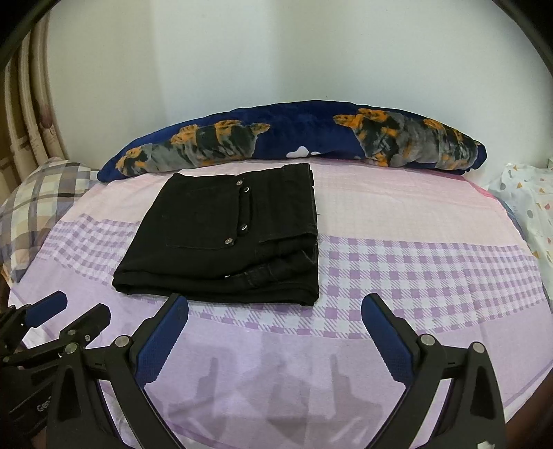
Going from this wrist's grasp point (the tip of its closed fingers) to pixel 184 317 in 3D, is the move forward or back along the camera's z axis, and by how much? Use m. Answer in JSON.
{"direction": "back", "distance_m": 0.028}

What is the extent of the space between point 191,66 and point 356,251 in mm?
613

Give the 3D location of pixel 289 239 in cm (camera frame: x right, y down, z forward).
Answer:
(1.3, 0.5, 20.3)

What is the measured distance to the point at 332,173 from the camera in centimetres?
40.8

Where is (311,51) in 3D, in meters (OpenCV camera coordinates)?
(0.087, -0.451, 0.380)

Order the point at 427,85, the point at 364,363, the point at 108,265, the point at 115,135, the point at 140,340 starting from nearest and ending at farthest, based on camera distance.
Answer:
the point at 140,340 → the point at 364,363 → the point at 108,265 → the point at 427,85 → the point at 115,135

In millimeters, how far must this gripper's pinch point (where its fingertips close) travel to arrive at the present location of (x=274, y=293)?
81

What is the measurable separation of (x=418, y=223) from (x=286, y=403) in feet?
1.016

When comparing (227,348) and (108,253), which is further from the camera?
(108,253)

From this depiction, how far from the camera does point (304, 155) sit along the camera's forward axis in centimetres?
44.3

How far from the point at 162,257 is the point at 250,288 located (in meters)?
0.113

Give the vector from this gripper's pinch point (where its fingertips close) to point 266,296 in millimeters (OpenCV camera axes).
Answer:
(-11, 26, 80)

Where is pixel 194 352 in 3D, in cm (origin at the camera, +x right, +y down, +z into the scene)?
(-8.1, 11.6, 17.7)

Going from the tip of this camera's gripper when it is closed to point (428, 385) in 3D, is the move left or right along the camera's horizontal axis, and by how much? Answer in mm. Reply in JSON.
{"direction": "right", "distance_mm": 47}

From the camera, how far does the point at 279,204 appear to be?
25.9 centimetres

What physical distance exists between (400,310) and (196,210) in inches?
11.53

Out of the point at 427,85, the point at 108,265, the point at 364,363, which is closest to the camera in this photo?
the point at 364,363

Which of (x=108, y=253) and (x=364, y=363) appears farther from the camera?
(x=108, y=253)

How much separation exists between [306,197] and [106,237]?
362 mm

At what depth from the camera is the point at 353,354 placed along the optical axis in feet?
0.550

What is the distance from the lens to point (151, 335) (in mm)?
69

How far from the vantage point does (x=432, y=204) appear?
325 millimetres

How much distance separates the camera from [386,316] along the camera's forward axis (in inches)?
3.21

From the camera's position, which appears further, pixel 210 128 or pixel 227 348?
pixel 210 128

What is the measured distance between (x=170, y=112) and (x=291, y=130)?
405 mm

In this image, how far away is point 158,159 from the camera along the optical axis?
0.450 meters

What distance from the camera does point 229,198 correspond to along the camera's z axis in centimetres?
29.4
